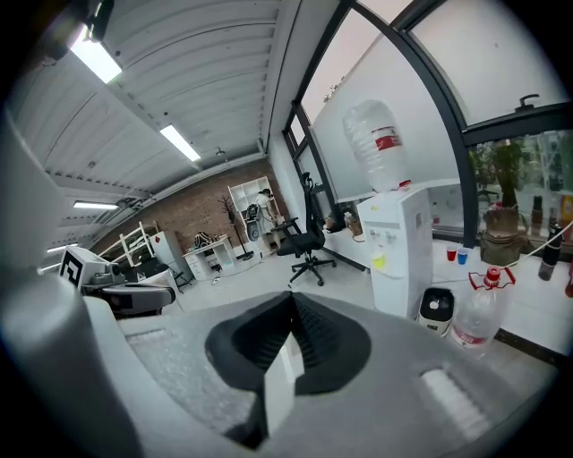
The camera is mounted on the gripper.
Query: How far off is pixel <366, 301> from whoever took this picture?
(a) 1.0 m
(b) 0.5 m
Result: a
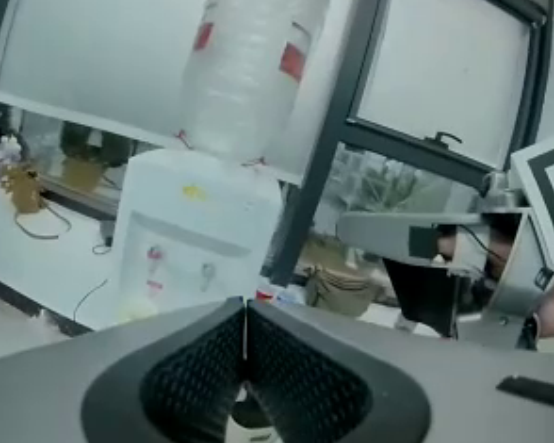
Query: How far off is pixel <31, 70> from whoever took this picture?
(a) 0.9 m
(b) 1.4 m
Result: a
